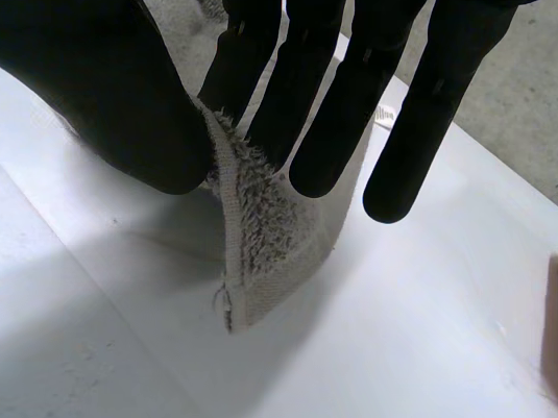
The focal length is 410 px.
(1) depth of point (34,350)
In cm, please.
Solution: Approximately 11.5 cm.
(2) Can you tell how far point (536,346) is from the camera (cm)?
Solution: I'd estimate 25.3 cm.
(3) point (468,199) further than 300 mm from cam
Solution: yes
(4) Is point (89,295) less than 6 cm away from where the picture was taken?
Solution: no
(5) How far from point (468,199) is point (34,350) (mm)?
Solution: Straight line: 349 mm.
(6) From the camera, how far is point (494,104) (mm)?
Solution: The camera is 534 mm from point (494,104).
